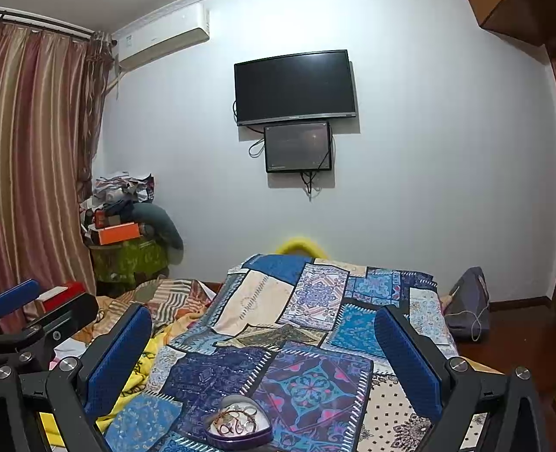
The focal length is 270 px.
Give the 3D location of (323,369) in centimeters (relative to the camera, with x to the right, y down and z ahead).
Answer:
(9.0, 27.0, 45.2)

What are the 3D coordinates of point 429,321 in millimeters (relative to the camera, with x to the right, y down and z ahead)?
(477, 290, 699)

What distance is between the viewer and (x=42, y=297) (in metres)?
0.87

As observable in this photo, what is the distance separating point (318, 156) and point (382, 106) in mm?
516

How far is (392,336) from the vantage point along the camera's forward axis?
0.10 m

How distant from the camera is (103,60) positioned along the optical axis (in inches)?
65.97

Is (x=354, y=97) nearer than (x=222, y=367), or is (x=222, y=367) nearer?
(x=222, y=367)

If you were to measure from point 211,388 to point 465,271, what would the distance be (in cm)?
172.0

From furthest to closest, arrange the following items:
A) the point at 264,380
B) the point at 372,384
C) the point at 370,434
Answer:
the point at 264,380 > the point at 372,384 > the point at 370,434

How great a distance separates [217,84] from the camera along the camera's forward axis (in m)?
1.63

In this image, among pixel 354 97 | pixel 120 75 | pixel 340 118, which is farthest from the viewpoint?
pixel 120 75

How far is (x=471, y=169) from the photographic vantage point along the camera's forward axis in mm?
1325

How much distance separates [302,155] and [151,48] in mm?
1494

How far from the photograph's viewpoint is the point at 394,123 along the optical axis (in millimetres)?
1411

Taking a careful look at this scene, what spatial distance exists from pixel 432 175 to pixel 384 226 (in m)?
0.44

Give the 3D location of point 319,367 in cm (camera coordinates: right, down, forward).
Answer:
(8.4, 27.0, 45.9)

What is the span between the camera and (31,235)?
48.76 inches

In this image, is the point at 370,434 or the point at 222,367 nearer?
the point at 370,434

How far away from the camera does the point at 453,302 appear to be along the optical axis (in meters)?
1.31

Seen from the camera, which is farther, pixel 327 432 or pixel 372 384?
pixel 372 384

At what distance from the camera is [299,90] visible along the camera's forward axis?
1447mm

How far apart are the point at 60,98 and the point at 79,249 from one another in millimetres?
1226

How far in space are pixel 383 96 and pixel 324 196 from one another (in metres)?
0.73
